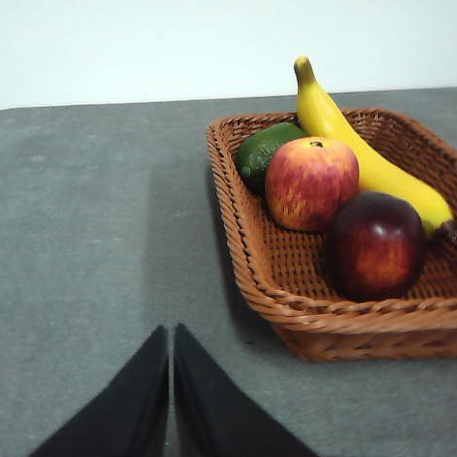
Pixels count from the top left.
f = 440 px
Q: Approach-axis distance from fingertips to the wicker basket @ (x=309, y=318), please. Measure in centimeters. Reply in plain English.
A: About 7.8 centimeters along the axis.
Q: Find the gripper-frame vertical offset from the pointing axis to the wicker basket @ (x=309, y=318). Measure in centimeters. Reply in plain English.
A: It's 4.1 centimeters down in the gripper's frame.
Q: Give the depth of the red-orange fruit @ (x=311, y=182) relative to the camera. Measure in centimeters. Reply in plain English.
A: About 32.3 centimeters from the camera.
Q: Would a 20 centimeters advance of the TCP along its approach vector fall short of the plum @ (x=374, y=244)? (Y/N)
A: N
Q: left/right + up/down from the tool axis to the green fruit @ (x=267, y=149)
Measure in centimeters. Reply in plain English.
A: Jog 8.3 centimeters right and 0.4 centimeters up.
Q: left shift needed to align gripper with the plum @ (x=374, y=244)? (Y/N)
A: N
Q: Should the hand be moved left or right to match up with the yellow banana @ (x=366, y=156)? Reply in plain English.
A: The answer is right.
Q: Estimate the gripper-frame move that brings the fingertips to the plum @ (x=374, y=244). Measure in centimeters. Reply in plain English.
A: Shift 11.9 centimeters right, 2.7 centimeters down and 13.7 centimeters forward.
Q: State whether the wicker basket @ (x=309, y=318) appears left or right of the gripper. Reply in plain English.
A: That's right.
